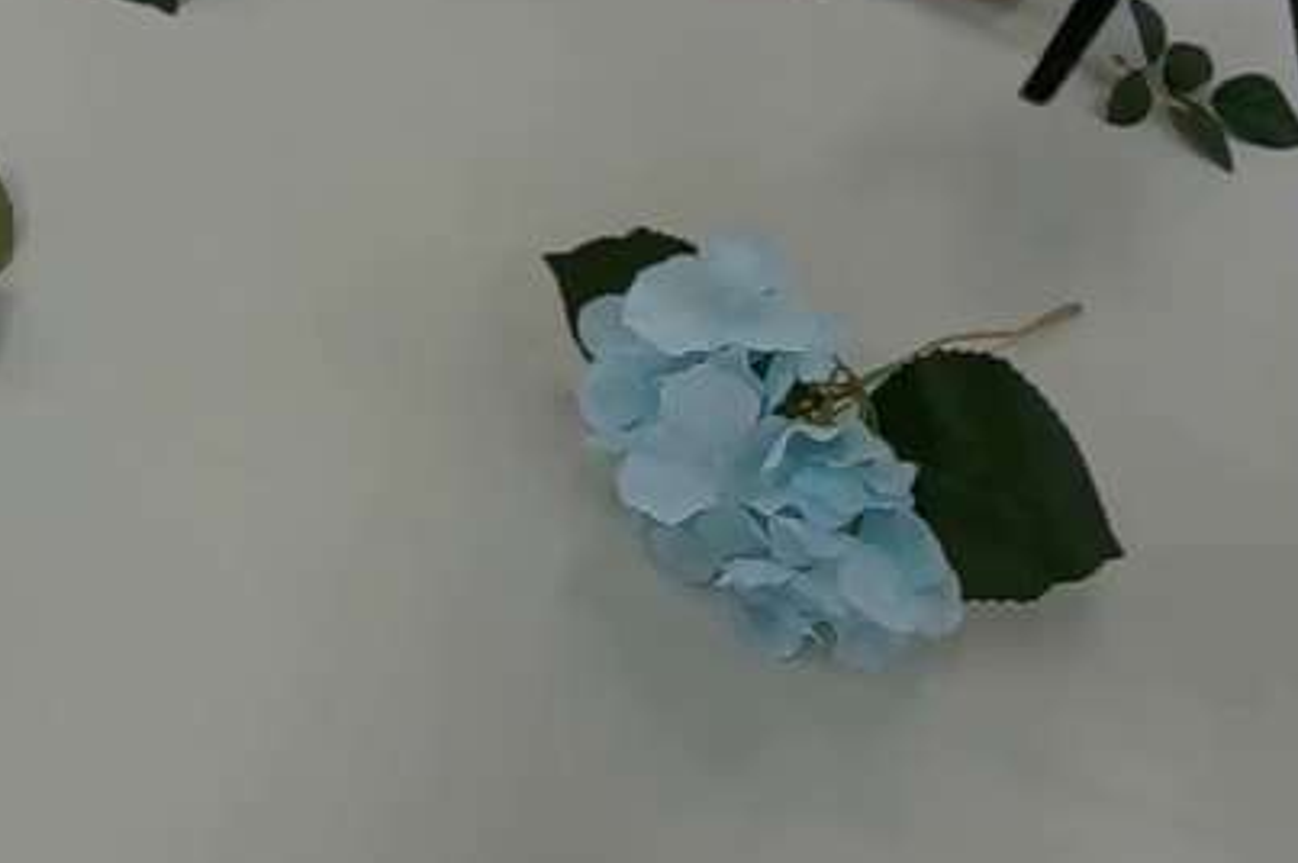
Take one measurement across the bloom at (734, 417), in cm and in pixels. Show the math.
Actual size ~ 16.6 cm
Endpoints: (658, 264), (858, 664)
Size in the image = sqrt((858 - 658)**2 + (664 - 264)**2) = 447 px
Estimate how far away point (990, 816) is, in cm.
45.5
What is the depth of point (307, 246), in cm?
52.4
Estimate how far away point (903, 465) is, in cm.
43.1
